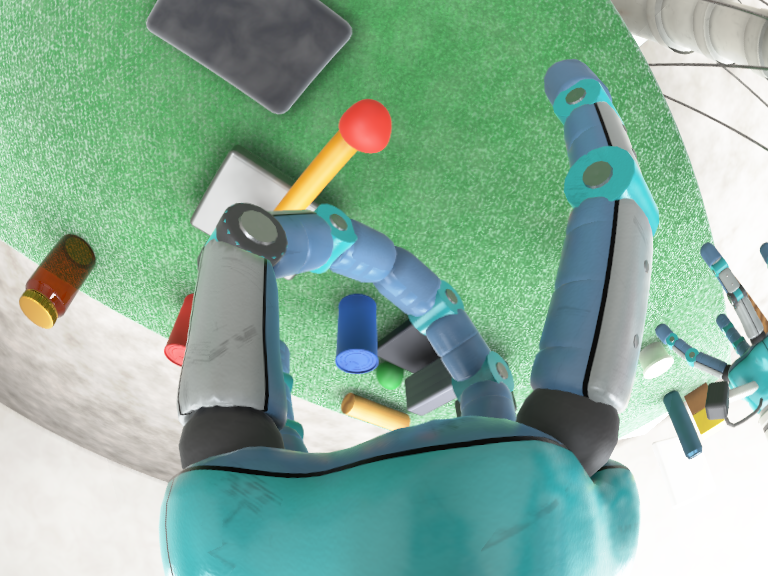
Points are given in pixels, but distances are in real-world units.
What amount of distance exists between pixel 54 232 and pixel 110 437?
12.503 ft

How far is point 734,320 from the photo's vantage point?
81.33 inches

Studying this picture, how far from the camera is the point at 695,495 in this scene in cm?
132.4

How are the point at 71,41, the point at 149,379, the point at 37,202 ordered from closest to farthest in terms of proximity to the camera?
the point at 71,41 → the point at 37,202 → the point at 149,379

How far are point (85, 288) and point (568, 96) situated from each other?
0.85 metres

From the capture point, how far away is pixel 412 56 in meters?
0.38

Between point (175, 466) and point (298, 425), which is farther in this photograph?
point (175, 466)

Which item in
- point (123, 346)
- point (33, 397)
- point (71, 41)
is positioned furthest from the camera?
point (33, 397)

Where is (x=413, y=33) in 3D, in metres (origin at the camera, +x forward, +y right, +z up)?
(0.361, 0.034, 0.291)

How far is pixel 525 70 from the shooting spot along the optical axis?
1.275 ft

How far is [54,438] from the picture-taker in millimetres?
3176

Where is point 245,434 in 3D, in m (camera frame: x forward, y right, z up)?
(0.045, -0.019, -0.020)

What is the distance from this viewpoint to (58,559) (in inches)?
91.49

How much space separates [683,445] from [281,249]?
1443mm

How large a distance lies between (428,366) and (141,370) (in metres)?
2.26

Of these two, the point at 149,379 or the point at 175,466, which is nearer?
the point at 149,379

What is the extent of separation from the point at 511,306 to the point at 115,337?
224.1cm

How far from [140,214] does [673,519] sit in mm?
4740

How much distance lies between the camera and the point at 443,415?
975 mm

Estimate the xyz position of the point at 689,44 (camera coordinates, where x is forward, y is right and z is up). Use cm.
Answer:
(44.1, 58.6, 46.7)

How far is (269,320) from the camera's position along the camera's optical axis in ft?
0.20

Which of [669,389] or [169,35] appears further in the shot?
[669,389]

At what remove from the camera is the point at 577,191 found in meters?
0.06
